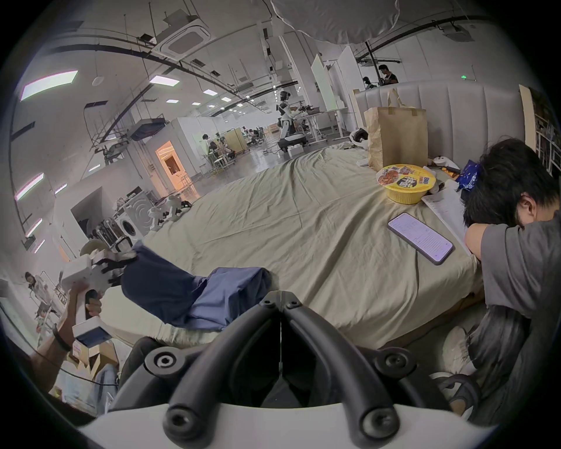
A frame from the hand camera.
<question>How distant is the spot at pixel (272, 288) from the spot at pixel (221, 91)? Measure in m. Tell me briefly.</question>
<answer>~7.91 m</answer>
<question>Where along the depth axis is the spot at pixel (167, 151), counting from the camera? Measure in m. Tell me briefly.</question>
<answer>Approximately 5.72 m.</answer>
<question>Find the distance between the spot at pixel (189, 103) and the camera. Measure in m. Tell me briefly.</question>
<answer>5.12 m or so.</answer>
